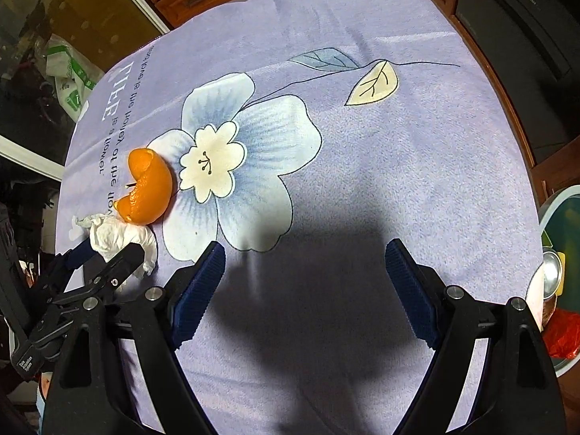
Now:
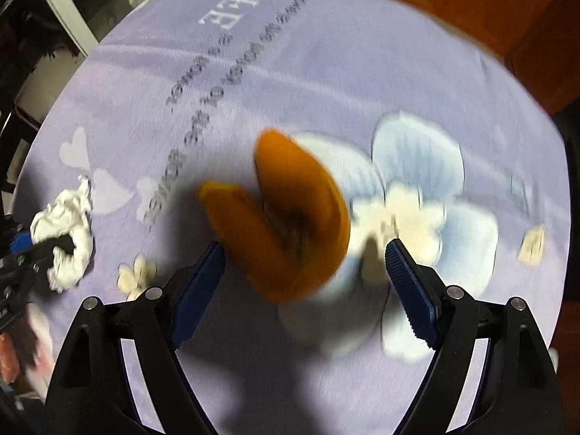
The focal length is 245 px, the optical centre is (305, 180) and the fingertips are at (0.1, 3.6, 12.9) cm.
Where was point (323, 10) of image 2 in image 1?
[157, 60]
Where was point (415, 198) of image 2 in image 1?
[212, 131]
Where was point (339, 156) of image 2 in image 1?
[166, 140]
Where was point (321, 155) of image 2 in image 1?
[159, 146]
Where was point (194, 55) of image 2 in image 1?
[104, 140]
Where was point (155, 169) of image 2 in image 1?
[105, 207]
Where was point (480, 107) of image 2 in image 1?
[271, 31]
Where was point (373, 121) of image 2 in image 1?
[181, 106]
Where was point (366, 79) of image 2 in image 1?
[180, 83]
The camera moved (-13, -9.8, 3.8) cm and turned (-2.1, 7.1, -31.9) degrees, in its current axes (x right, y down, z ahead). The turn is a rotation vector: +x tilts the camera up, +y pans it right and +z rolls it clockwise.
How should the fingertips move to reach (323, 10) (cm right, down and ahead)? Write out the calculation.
Match in image 1: (157, 60)
Lens distortion: too large to triangulate
Estimated depth ≈ 19.2 cm
Right of the camera ≈ 1.6 cm
Down from the camera ≈ -16.1 cm
From the fingertips = (right, down, depth) − fingertips = (1.6, -16.1, 19.2) − (0.1, 3.6, 12.9) = (1.5, -19.7, 6.3) cm
If I closed now, would that point be between the fingertips? no
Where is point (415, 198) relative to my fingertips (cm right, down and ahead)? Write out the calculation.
Match in image 1: (212, 131)
Lens distortion: too large to triangulate
Estimated depth ≈ 14.1 cm
Right of the camera ≈ 6.8 cm
Down from the camera ≈ 1.1 cm
From the fingertips = (right, down, depth) − fingertips = (6.8, 1.1, 14.1) − (0.1, 3.6, 12.9) = (6.7, -2.5, 1.2) cm
If I closed now, would that point be between the fingertips? no
